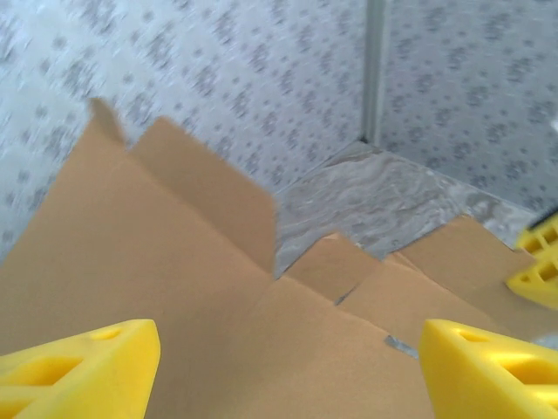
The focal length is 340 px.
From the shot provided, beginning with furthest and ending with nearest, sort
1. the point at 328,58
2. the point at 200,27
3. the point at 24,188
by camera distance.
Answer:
1. the point at 328,58
2. the point at 200,27
3. the point at 24,188

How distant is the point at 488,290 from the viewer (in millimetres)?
229

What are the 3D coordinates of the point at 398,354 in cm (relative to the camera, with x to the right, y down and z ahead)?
(8.7, 10.8, 25.5)

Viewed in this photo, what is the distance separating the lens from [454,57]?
67.7cm

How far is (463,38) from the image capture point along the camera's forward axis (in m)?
0.647

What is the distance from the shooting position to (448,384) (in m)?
0.078

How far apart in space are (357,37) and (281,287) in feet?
2.311

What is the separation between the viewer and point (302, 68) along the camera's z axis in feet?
2.257

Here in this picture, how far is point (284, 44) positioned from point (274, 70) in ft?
0.159

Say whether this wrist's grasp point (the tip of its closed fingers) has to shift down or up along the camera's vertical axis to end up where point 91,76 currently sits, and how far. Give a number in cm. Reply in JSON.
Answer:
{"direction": "up", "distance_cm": 20.9}

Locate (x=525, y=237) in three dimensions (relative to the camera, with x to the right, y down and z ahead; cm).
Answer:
(15.8, 1.8, 22.1)

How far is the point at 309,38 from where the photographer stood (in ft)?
2.182

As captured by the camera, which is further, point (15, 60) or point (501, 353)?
point (15, 60)

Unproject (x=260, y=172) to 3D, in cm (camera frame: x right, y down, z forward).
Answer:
(-4.9, -8.1, 73.6)

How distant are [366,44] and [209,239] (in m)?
0.722

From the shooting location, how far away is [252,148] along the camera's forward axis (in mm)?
690

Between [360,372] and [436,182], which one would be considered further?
[436,182]

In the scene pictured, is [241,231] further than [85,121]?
No

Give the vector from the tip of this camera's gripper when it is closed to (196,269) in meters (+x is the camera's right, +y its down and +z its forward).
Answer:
(-0.058, 0.004, 0.131)

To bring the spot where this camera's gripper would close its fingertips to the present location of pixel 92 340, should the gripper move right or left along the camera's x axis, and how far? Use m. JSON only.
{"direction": "left", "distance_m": 0.044}

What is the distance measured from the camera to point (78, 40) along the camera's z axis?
414mm

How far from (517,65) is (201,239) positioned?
0.667 m

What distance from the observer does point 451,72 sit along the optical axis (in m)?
0.698

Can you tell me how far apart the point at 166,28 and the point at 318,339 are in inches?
18.11

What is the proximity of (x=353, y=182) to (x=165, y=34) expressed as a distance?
19.08 inches

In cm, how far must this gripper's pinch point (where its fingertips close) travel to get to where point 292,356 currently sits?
15.6

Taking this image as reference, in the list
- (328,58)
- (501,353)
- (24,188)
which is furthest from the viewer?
(328,58)
